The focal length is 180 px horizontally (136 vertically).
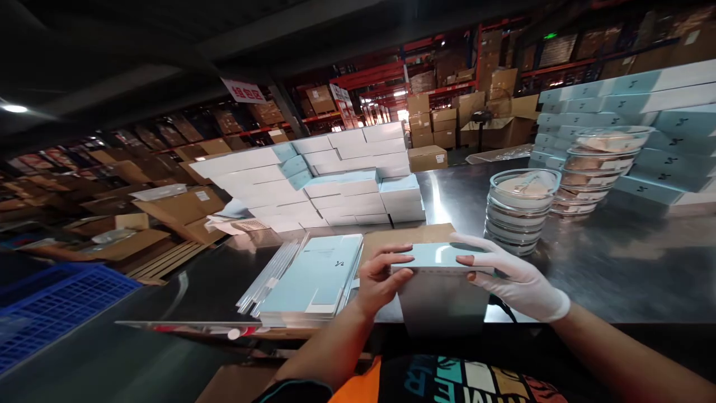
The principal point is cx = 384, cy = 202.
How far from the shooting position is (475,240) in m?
0.264

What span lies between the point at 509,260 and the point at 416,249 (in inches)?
4.91

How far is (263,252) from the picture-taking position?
1042mm

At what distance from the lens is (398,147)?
0.665 metres

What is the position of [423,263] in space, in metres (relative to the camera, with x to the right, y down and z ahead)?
(0.056, 0.116, 0.256)

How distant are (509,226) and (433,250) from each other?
29.3cm

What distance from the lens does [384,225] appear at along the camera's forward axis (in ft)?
2.523

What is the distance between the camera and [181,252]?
209.4cm

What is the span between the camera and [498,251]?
242mm

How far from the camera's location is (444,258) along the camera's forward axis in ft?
0.843

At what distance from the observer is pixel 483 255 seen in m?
0.233

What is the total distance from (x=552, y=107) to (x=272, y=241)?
1.709 m

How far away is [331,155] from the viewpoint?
0.745 m

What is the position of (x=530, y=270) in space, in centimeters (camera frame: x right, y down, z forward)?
(17.8, 10.8, 21.5)

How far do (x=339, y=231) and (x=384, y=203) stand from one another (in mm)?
319

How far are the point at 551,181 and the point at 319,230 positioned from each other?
83.5cm

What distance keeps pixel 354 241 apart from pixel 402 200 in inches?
9.83

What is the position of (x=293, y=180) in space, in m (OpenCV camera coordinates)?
(-0.331, -0.109, 0.645)
